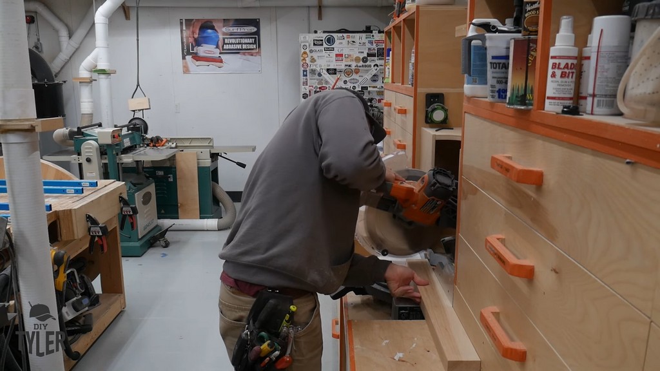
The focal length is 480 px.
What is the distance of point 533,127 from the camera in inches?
35.0

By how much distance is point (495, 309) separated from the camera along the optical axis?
1094 mm

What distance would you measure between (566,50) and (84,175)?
3748mm

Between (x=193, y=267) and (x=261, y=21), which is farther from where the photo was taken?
(x=261, y=21)

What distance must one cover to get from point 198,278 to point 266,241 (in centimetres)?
219

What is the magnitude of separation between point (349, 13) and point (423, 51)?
3.69 m

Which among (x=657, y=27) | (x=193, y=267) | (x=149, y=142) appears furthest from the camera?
(x=149, y=142)

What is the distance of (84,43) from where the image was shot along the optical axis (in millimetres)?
5418

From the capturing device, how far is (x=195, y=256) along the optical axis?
12.7 ft

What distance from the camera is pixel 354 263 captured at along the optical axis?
1652 mm

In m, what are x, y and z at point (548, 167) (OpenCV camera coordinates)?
(0.38, -0.03, 0.84)

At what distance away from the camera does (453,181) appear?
1.68 meters

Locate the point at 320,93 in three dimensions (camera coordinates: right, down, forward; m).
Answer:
(-0.03, -0.30, 1.58)

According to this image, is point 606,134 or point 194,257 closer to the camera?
point 606,134

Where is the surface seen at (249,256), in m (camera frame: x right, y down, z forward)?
(-0.24, 0.21, 1.47)

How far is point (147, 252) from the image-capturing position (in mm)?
3984

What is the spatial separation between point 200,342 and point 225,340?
3.72 feet

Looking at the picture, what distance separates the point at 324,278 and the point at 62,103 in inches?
182

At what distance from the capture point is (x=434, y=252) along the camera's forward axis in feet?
6.42

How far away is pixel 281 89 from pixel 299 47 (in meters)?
0.51

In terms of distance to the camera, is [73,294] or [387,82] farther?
[387,82]

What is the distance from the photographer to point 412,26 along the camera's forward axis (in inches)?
93.0

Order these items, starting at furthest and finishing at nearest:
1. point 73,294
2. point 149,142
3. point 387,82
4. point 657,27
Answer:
point 149,142 → point 387,82 → point 73,294 → point 657,27
